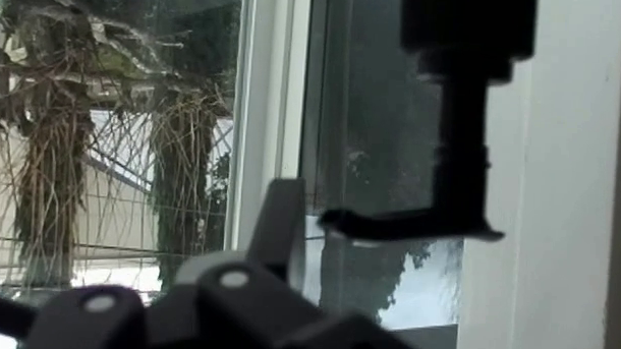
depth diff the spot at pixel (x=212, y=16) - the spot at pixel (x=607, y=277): 28.1 centimeters
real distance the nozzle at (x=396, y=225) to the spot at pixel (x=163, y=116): 47.0 centimeters
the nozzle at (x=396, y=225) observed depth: 12.7 centimeters
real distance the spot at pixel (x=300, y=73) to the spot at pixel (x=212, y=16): 8.7 centimeters
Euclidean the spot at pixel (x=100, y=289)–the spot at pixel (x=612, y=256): 24.0 centimeters
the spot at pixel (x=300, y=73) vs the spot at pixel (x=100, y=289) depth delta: 44.3 centimeters
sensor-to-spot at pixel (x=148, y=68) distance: 56.6 centimeters
